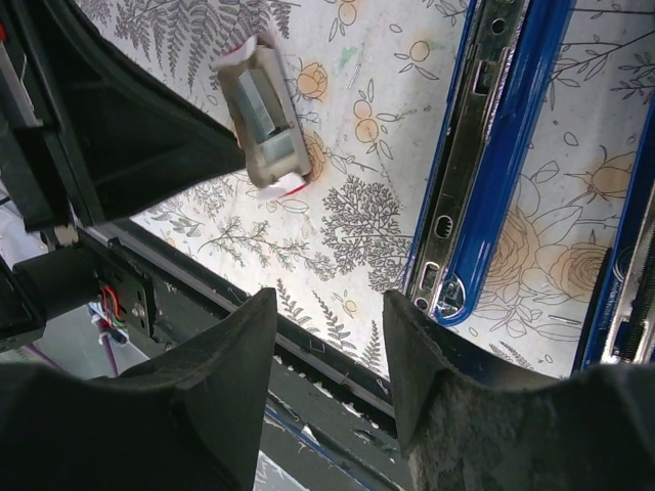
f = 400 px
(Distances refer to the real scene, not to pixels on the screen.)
[request] Can you measure point (68,214) to point (116,321)? Roughly is fine.
[reply] 328 millimeters.
[request] In terms of distance to the camera, which is greater: point (68,214) or point (124,263)?
[reply] Point (124,263).
[request] How far is point (170,218) from where the picture was taken? Roughly is fine.
[reply] 317 millimeters.
[request] Please report the distance between the lens and point (333,276). Roughly is fine.
[reply] 239 millimeters.
[request] Say the depth of point (224,98). Roughly is fine.
[reply] 238 millimeters.
[request] depth check: point (116,321) vs point (131,162), which is farther
[reply] Point (116,321).
